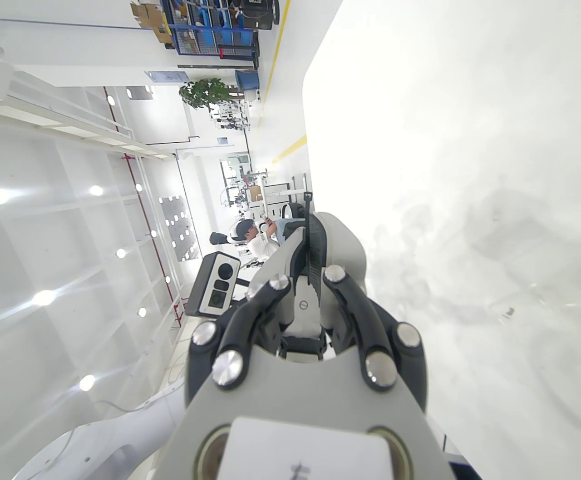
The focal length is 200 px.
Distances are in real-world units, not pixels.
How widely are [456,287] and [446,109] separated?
0.172 m

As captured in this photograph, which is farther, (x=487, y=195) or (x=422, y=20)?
(x=422, y=20)

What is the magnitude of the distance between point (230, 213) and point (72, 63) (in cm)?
416.0

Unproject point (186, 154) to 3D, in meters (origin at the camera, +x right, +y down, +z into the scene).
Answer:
(-3.659, -2.112, 6.057)

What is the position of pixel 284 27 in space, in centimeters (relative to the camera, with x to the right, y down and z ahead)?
(-31.7, -263.8, 270.9)

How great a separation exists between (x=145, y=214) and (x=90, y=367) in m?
3.448

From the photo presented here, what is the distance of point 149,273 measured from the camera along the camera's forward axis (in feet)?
16.559

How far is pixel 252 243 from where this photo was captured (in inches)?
101.76

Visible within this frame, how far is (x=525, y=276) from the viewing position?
0.150 metres

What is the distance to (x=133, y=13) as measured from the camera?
135.61 inches

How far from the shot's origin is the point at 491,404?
0.619 feet

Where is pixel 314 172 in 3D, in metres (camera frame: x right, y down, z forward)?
(0.019, -0.144, 0.555)

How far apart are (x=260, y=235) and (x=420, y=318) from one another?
8.220 feet

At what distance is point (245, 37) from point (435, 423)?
5.604 metres

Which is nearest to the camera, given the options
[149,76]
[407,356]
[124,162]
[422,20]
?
[407,356]

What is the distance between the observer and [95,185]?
4.223 metres

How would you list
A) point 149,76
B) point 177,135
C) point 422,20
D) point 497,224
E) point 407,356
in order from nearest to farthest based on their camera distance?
point 407,356, point 497,224, point 422,20, point 149,76, point 177,135

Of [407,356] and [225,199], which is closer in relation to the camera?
[407,356]

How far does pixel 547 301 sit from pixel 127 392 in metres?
5.831

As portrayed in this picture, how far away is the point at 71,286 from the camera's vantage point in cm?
333.2

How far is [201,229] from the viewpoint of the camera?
6.181m

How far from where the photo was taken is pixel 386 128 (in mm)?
263

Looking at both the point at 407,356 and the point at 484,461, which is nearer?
the point at 407,356
